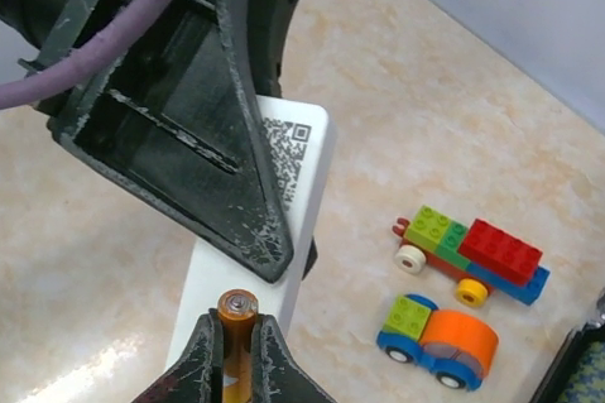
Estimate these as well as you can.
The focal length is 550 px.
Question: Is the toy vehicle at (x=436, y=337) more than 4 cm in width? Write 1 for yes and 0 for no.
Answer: 1

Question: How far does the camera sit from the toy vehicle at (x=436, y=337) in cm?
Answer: 45.8

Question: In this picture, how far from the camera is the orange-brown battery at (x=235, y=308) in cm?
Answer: 13.7

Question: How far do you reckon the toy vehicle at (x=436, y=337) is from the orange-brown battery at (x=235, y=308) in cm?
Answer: 36.1

